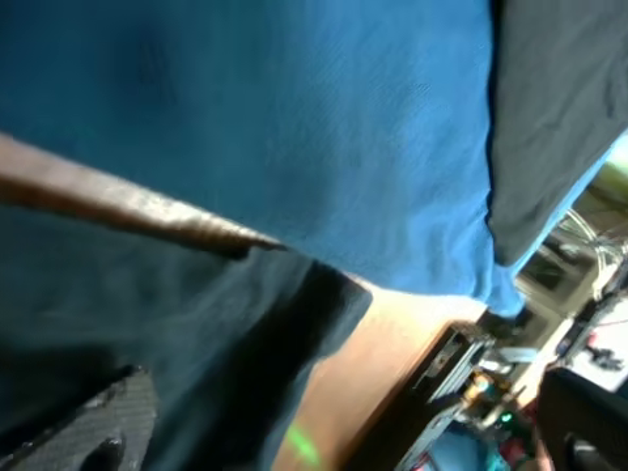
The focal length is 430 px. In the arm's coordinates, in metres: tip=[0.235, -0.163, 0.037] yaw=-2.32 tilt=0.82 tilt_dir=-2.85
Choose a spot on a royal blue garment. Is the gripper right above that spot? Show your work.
Royal blue garment: pixel (257, 131)
Going straight down, the gripper lands at: (244, 282)
Gap right in the image ≈ 0.009 m
Gap up in the image ≈ 0.046 m
Image right, in the arm's axes = (cos(yaw), sin(yaw)) = (cos(-2.32), sin(-2.32)) = (-0.681, -0.732)
Image up, in the arm's axes = (-sin(yaw), cos(yaw)) = (0.732, -0.681)
Move = gap right × image right + gap up × image up = 0.009 × (-0.681, -0.732) + 0.046 × (0.732, -0.681) = (0.028, -0.038) m
Goal = tip + move = (0.235, -0.163) + (0.028, -0.038) = (0.263, -0.201) m
Distance to move = √(0.028² + (-0.038)²) = 0.047 m
Lined up (within 0.02 m)? 0.047 ≥ 0.02, so no
